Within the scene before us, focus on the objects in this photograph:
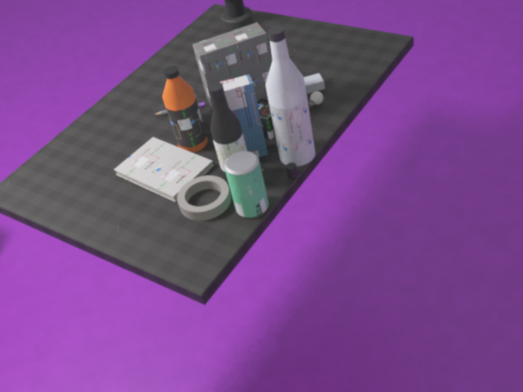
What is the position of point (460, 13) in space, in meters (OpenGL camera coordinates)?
(0.964, 0.884, -3.262)

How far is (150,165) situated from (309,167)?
347 mm

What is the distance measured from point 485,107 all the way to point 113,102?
162.9 cm

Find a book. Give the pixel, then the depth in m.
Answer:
[163, 167], 1.460 m

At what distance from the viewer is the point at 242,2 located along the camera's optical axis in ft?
6.04

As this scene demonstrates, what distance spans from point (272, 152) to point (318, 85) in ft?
0.77

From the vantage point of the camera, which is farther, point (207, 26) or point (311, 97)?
point (207, 26)

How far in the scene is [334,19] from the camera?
3.42m

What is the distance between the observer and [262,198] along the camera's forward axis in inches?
51.23

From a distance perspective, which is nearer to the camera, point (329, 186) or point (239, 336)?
point (239, 336)

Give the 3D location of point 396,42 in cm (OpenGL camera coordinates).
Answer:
(33.9, 38.4, -169.1)

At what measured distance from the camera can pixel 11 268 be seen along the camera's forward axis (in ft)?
8.20

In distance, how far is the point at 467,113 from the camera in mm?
2705

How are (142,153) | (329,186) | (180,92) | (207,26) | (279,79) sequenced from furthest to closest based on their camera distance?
1. (329,186)
2. (207,26)
3. (142,153)
4. (180,92)
5. (279,79)

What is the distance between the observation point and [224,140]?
1.31 m

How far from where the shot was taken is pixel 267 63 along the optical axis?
58.34 inches

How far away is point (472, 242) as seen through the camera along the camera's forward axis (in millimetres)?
2220

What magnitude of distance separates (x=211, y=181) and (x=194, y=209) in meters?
0.08
